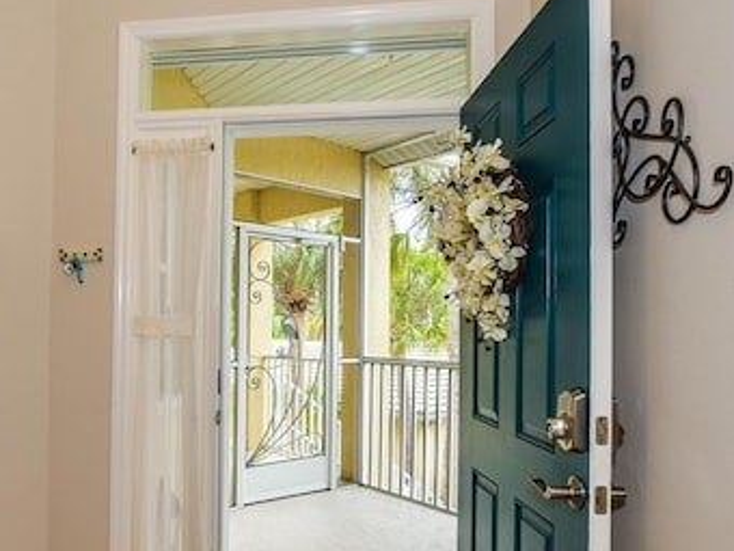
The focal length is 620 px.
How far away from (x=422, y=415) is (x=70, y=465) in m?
3.23

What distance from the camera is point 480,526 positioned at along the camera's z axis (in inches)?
82.3

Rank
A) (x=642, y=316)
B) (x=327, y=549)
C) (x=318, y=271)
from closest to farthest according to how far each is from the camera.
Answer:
1. (x=642, y=316)
2. (x=327, y=549)
3. (x=318, y=271)

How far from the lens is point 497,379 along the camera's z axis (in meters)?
1.96

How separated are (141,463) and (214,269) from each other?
33.4 inches

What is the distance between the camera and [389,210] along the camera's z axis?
5849 millimetres

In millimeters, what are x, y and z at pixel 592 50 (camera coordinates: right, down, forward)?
(460, -470, 1458)

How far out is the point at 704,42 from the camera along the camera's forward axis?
1.41m

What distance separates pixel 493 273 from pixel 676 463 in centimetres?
60

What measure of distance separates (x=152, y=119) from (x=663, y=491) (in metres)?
2.13

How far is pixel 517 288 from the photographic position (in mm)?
1806

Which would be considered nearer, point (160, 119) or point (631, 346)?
point (631, 346)

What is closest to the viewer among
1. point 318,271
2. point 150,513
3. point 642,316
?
point 642,316

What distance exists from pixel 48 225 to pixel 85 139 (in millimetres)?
392

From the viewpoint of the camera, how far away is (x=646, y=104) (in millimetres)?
1589

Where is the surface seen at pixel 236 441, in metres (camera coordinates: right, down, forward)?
(-1.02, 1.28, 4.56)

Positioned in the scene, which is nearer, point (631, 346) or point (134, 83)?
point (631, 346)

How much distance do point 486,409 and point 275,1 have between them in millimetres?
1772

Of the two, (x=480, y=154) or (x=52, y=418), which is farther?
(x=52, y=418)

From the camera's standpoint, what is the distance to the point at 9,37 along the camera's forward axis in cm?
237

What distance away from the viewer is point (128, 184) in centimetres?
242

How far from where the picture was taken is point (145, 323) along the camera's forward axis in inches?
94.1

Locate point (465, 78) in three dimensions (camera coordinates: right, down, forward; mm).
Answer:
(354, -758, 2579)
